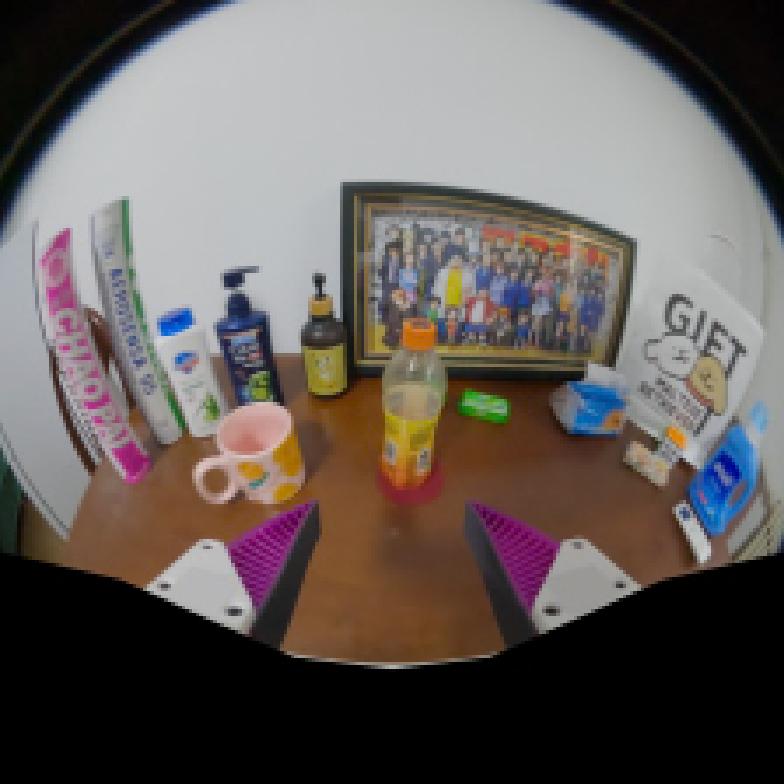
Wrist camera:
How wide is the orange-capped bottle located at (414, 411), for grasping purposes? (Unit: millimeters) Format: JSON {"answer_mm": 57}
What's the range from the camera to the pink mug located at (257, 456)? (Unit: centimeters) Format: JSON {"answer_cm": 29.1}
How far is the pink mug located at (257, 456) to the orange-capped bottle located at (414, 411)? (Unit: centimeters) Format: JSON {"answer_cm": 16.9}
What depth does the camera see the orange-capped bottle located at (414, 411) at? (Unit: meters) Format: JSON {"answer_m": 0.286}
